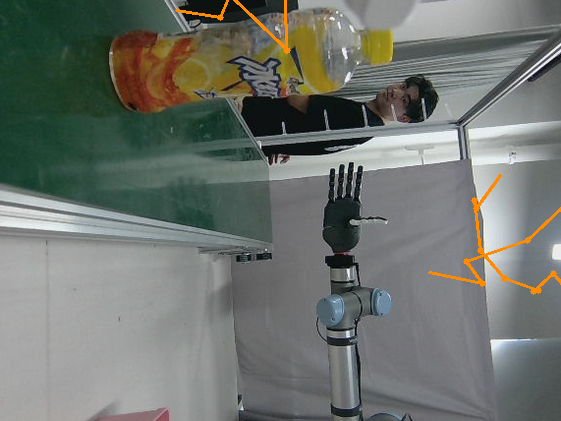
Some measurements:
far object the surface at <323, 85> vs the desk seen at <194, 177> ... the desk seen at <194, 177>
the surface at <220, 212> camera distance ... 735 millimetres
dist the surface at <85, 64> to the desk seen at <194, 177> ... 277 millimetres
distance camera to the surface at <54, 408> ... 587 millimetres
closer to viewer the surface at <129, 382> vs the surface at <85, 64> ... the surface at <85, 64>
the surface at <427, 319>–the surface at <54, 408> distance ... 1366 millimetres
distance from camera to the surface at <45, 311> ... 582 millimetres
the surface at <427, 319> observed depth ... 1666 millimetres
